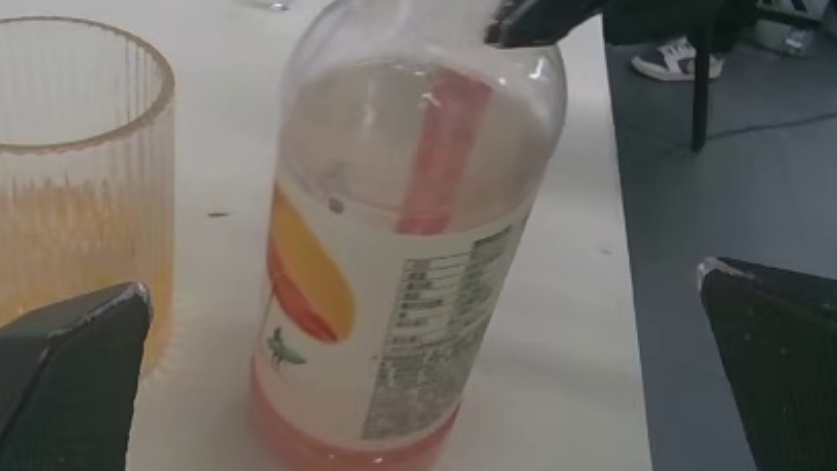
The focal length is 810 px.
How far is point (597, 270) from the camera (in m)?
0.321
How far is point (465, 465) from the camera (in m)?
0.243
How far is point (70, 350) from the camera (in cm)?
7.5
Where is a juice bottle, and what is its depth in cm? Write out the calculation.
Position in the image: (418, 136)
Endpoints: (296, 50), (558, 136)
Apparent size = √((558 - 296)² + (136 - 50)²) = 276 px
Physical size ≈ 6.0 cm
Distance = focal length × physical size / apparent size = 810 × 6.0 / 276 = 17.6 cm
